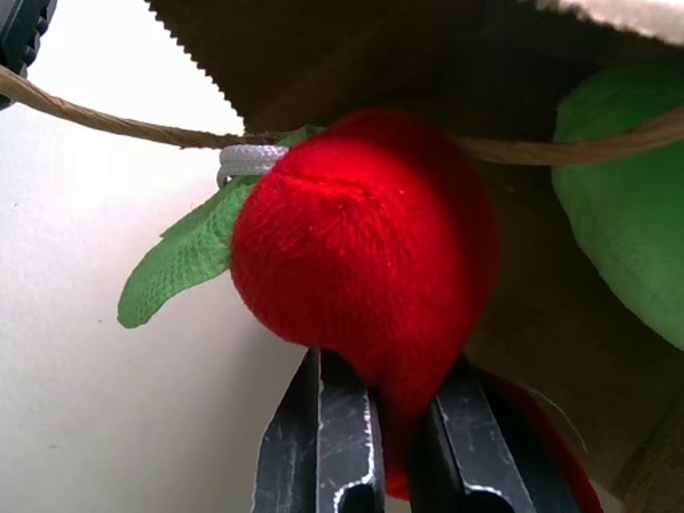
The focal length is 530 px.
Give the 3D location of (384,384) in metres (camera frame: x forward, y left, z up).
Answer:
(0.066, -0.005, -0.016)

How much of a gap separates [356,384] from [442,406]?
0.01 metres

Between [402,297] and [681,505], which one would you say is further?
[681,505]

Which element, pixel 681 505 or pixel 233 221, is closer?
pixel 233 221

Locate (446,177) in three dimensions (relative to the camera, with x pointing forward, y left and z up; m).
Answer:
(0.071, -0.014, 0.011)

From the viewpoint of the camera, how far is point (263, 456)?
6.2cm

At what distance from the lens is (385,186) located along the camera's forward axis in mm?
66

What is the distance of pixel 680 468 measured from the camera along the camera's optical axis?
0.13 meters

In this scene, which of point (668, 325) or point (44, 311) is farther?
point (44, 311)

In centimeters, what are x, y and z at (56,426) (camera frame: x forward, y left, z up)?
(19.0, 10.6, -6.4)

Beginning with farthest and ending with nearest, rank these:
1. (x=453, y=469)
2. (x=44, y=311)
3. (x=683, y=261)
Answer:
(x=44, y=311) > (x=683, y=261) > (x=453, y=469)

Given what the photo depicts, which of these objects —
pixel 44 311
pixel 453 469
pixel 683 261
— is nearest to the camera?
pixel 453 469

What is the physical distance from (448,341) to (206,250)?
0.122 ft

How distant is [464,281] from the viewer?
0.227ft

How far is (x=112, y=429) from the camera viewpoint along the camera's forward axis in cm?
18.3

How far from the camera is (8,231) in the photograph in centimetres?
25.6

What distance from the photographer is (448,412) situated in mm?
64

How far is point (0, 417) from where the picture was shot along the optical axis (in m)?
0.20

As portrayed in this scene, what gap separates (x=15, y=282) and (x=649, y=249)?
25.0cm

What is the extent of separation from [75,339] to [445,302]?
0.619ft

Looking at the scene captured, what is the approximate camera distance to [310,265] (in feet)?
0.21

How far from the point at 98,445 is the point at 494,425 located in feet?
0.54
